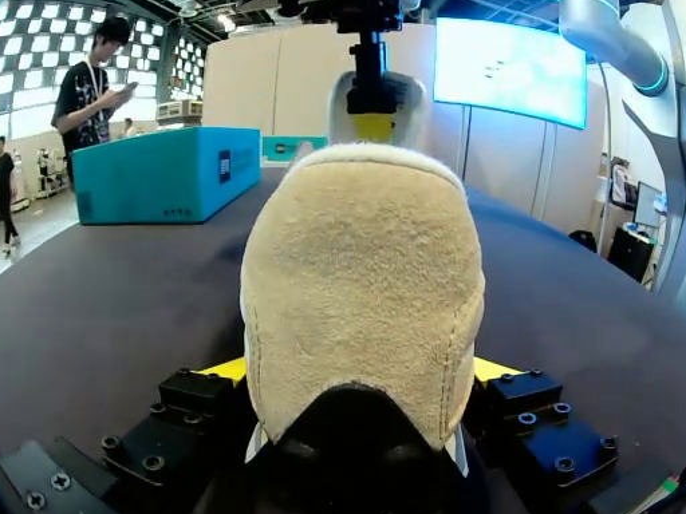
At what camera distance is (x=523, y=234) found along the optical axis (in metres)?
0.41

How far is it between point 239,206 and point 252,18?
5.78 meters

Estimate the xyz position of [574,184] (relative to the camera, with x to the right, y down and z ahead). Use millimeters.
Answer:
(2183, -685, 1963)

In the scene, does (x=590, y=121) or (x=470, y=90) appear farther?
(x=590, y=121)

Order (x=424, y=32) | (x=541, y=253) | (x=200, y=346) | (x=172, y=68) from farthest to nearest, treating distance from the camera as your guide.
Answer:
1. (x=172, y=68)
2. (x=424, y=32)
3. (x=541, y=253)
4. (x=200, y=346)

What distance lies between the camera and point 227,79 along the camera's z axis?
6.771 feet

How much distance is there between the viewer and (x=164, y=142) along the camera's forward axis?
32.0 cm

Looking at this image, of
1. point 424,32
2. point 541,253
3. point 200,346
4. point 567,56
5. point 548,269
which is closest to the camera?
point 200,346

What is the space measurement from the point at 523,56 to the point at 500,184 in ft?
3.67

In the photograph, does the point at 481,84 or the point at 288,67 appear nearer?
the point at 481,84

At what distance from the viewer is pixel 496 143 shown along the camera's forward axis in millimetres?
1923

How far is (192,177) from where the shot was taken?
1.145 ft

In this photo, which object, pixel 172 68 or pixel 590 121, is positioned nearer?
pixel 590 121

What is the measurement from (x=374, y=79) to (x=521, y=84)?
1.80 meters

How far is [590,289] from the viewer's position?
0.24 m

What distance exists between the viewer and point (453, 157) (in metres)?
2.02

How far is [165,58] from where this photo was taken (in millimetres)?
4139

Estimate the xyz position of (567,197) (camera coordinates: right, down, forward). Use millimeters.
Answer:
(2118, -556, 2025)

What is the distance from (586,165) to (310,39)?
9.127 ft

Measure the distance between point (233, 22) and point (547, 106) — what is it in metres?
5.65

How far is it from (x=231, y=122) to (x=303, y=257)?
272.1 centimetres

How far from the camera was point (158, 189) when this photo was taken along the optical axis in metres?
0.35

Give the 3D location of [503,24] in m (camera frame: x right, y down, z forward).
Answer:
(0.998, -1.495, 1.129)
